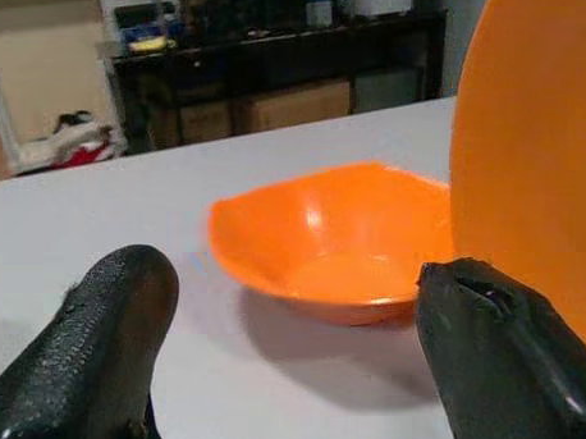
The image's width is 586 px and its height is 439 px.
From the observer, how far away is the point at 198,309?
367mm

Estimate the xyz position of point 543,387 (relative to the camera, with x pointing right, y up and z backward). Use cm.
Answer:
(3.1, -2.1, -6.6)

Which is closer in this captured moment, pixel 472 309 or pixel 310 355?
pixel 472 309

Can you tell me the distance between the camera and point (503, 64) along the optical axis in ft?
0.72

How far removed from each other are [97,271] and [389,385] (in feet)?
0.78

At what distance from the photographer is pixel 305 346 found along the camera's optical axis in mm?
326

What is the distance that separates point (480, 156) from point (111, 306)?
7.78 inches

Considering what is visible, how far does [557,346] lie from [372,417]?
221 mm

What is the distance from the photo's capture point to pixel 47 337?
0.218 feet

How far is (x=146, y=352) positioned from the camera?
81 millimetres

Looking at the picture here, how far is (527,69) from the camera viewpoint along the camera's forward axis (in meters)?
0.21

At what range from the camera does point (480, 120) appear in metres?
0.23

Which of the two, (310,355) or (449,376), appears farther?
(310,355)

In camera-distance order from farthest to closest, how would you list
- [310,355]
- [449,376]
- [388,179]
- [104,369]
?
1. [388,179]
2. [310,355]
3. [449,376]
4. [104,369]

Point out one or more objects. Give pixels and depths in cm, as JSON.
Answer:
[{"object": "orange bowl", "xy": [332, 238], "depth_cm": 42.0}]

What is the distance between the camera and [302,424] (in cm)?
27.1

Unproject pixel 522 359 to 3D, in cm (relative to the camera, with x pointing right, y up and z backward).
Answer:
(2.9, -1.8, -7.0)

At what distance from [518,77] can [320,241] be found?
225 millimetres
